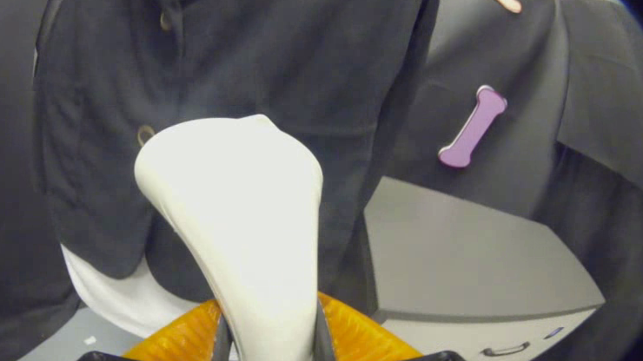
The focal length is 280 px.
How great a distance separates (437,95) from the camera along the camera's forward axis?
67.7 centimetres

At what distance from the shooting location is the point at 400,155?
2.547 feet

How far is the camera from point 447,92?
67.2 centimetres

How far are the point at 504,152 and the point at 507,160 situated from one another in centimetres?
3.8

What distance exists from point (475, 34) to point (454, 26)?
2.88 inches

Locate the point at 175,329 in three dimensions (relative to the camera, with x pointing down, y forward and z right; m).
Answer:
(0.070, 0.086, -0.056)

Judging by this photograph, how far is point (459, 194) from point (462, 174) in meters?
0.085

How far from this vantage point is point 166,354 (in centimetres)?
6.8

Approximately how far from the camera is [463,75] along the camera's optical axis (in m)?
0.642

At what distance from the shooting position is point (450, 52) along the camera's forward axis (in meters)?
0.605

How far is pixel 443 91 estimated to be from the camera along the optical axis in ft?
2.202

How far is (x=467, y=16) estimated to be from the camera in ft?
1.762

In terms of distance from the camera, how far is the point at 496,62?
2.015 feet

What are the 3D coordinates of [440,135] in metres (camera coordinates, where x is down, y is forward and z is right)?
(-0.147, 0.749, 0.347)

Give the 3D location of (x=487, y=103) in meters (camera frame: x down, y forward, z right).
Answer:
(-0.258, 0.692, 0.502)

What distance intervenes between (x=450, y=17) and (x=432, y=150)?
17.53 inches
